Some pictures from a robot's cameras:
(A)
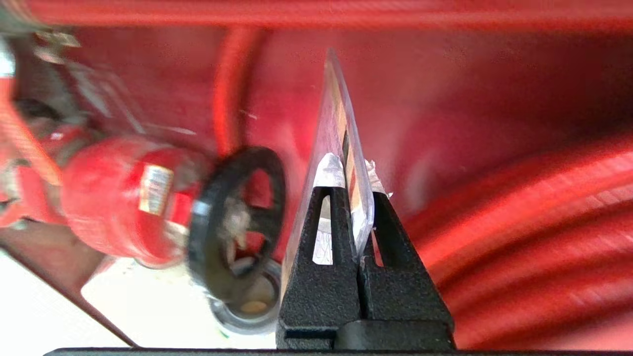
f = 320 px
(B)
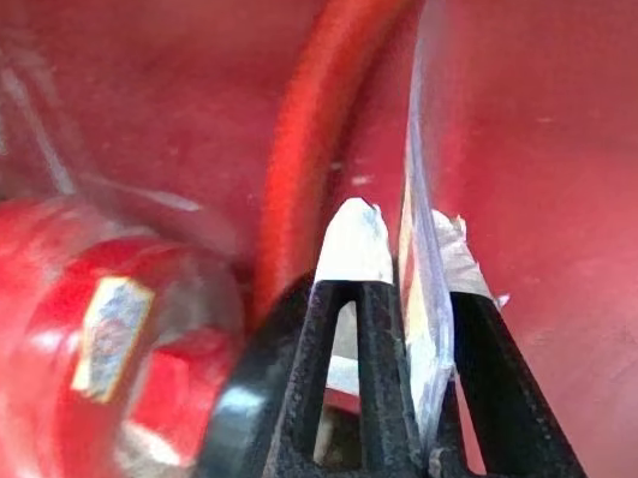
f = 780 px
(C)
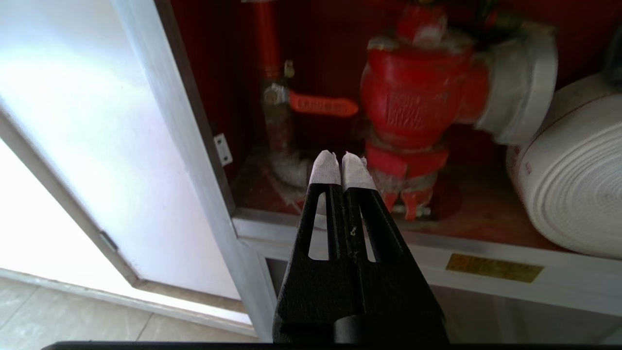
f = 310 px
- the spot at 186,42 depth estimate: 27.4 cm
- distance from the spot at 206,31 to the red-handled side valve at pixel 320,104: 13.8 cm
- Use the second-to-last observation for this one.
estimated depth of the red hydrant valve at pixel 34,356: 21.8 cm
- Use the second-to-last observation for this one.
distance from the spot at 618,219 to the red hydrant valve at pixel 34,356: 17.2 cm
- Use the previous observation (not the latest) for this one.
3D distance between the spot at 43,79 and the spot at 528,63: 20.8 cm
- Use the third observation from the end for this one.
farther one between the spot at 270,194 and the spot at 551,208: the spot at 270,194
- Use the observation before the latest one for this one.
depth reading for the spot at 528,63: 21.4 cm
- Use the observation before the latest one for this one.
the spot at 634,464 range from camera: 27.2 cm
